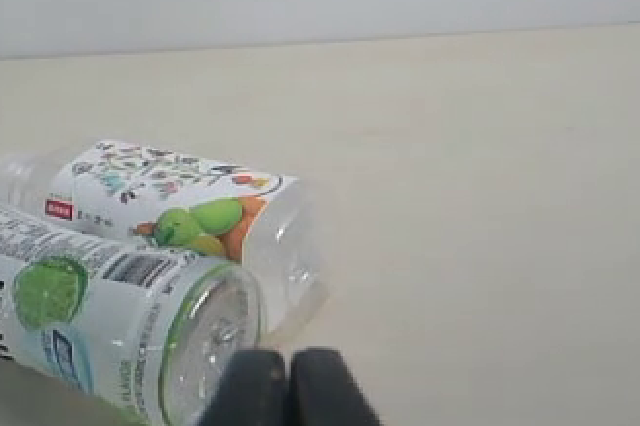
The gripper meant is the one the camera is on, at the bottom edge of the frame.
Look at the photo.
[request] In this image, is the barcode at (131, 268) less than 10 centimeters from the tips of the fingers?
[reply] no
